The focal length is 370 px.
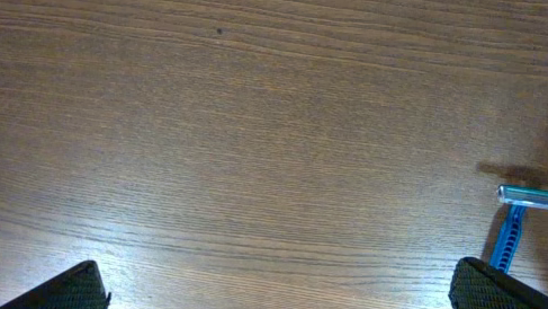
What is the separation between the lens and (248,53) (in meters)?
0.250

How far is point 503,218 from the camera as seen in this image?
259 mm

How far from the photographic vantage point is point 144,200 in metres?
0.291

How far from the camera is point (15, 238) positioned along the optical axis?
31.7cm

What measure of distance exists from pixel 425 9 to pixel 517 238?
0.170 metres

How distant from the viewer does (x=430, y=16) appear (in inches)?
9.00

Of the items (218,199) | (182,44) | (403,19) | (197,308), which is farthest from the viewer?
(197,308)

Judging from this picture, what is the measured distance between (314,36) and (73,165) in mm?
210

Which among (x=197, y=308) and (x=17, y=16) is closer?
(x=17, y=16)

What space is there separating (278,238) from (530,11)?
229mm

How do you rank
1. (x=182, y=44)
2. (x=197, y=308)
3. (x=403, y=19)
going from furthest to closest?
(x=197, y=308)
(x=182, y=44)
(x=403, y=19)

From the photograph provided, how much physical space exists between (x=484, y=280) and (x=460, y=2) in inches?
7.95

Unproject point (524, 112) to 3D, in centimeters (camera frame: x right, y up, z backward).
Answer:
(16.7, 2.8, -23.8)

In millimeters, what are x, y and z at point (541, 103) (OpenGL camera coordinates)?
(177, 34, -235)

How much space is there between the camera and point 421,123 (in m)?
0.248

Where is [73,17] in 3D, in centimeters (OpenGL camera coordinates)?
(-14.1, 9.7, -25.8)

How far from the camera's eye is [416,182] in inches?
10.22

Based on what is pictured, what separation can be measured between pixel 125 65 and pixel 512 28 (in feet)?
0.855

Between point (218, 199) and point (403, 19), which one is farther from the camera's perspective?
point (218, 199)

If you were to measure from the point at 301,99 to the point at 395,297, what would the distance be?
17.3 centimetres

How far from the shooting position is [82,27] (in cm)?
25.9

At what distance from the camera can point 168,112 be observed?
10.56 inches

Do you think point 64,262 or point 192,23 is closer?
point 192,23
